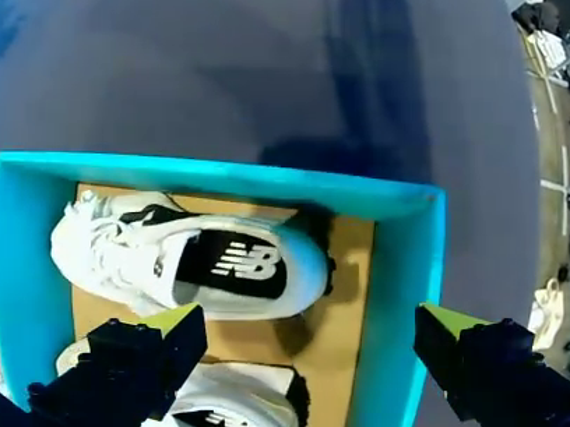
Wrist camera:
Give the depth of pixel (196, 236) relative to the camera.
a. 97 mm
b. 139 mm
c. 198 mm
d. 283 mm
c. 198 mm
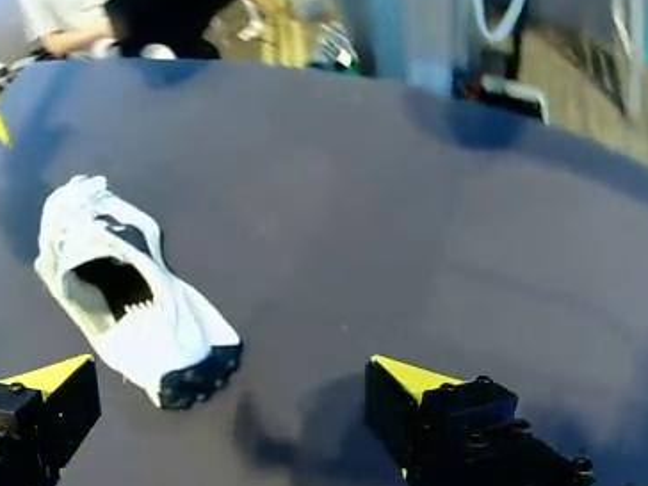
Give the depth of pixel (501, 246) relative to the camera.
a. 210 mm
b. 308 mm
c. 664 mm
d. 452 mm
b. 308 mm
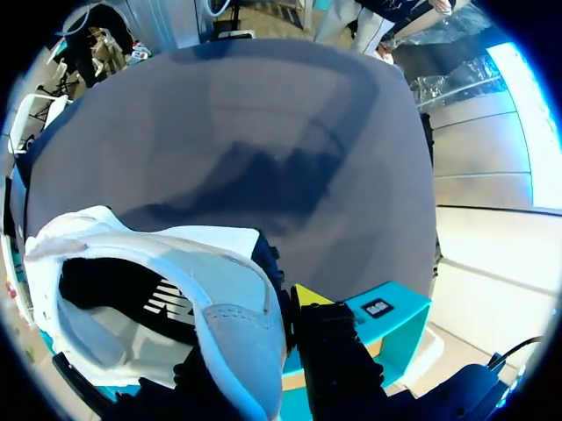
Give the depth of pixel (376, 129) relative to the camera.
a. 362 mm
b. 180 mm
a. 362 mm
